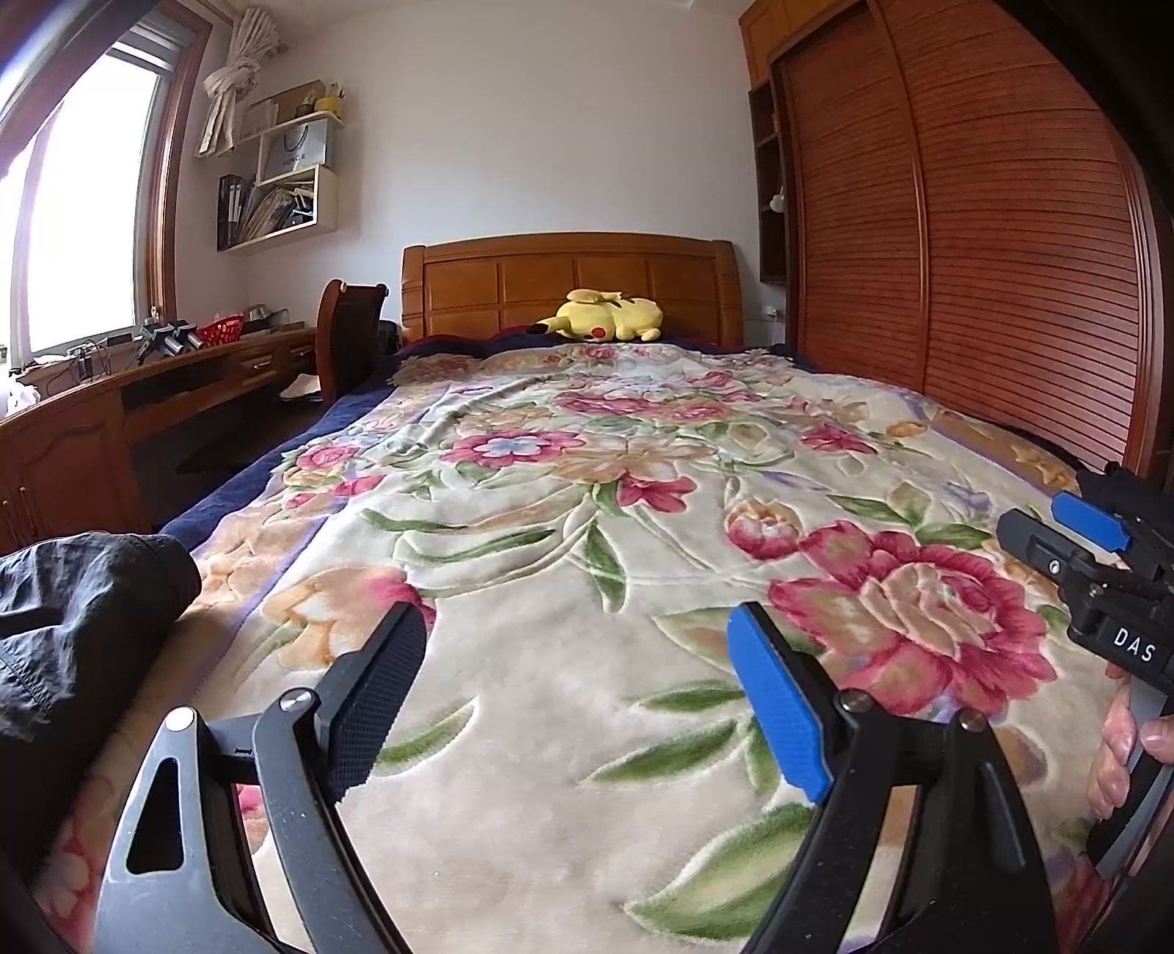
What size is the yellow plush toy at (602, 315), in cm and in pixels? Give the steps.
Actual size ≈ 38.1 cm
Edge pixels: (556, 311), (660, 322)
Apparent size = √((660 - 556)² + (322 - 311)²) = 105 px
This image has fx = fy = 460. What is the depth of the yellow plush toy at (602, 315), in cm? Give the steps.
Depth = focal length · actual size / apparent size = 460 · 38.1 / 105 = 166.9 cm
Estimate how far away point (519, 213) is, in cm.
165.8
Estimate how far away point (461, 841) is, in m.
0.153
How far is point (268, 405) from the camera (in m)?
1.347
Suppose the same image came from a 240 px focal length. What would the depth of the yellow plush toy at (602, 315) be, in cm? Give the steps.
Depth = focal length · actual size / apparent size = 240 · 38.1 / 105 = 87.1 cm
